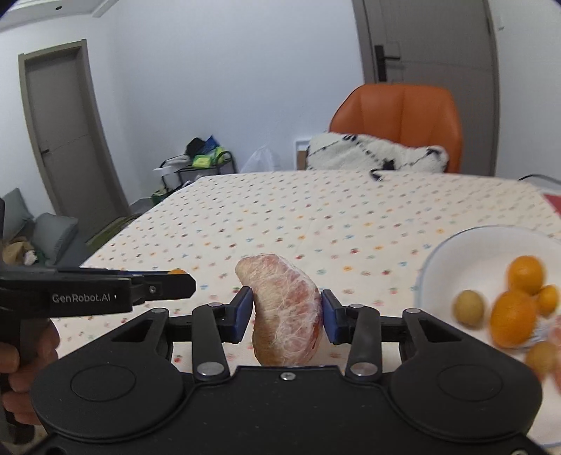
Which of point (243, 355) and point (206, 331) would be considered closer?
point (206, 331)

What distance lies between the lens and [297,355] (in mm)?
109

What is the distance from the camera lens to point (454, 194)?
1.135 feet

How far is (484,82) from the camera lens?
1.067m

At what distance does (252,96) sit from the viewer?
166.0cm

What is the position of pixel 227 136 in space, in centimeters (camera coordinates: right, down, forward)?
(-46.6, -73.0, 189.3)

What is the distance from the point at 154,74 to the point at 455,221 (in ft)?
7.915

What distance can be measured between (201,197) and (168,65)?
1.951 metres

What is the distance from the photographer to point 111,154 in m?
2.231

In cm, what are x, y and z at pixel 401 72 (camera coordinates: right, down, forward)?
(68.2, -95.4, 125.7)

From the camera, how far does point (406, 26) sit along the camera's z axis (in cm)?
107.5

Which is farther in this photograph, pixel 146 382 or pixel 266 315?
pixel 266 315

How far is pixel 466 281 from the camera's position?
0.599 feet

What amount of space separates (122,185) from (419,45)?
2.986 meters

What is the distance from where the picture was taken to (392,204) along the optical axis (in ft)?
1.129

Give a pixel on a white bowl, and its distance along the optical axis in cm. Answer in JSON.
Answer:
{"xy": [466, 245], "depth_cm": 19.3}

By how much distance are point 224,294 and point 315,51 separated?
165.8 cm

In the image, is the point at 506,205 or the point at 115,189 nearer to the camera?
the point at 506,205
